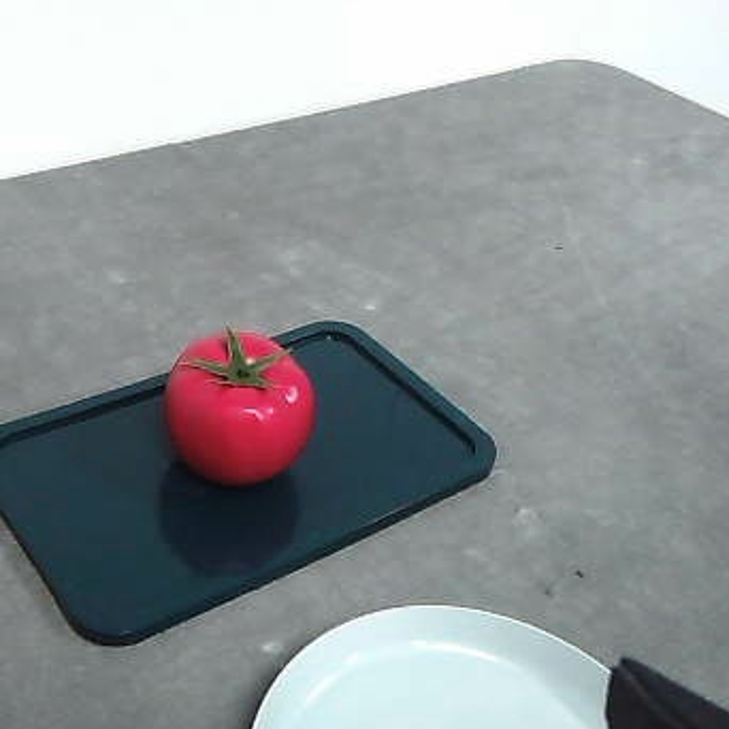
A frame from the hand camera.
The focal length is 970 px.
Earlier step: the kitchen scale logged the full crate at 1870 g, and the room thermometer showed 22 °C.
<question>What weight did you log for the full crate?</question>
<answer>1870 g</answer>
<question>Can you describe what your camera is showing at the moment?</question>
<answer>I see a grey tabletop with a dark, rounded rectangular tray on it, and a shiny red tomato with a green stem sitting on the tray. A pale round plate is partly in view at the bottom, with a dark object overlapping the frame at the lower right. The background beyond the table is plain white.</answer>
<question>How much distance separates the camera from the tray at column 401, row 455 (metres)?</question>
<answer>0.559</answer>
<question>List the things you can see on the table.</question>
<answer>A tomato, a dark tray and a pale plate</answer>
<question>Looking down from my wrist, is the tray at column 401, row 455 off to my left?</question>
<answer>no</answer>
